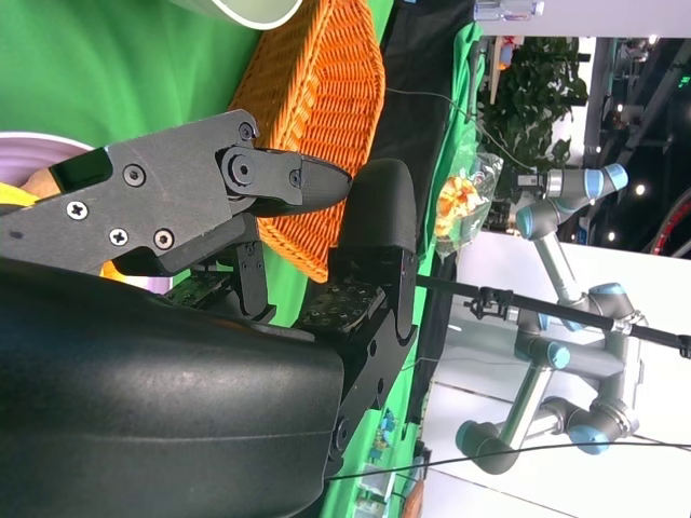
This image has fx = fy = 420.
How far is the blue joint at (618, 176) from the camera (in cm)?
114.7
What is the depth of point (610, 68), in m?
4.459
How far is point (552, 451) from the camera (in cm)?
158.0
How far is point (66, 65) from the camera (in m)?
0.246
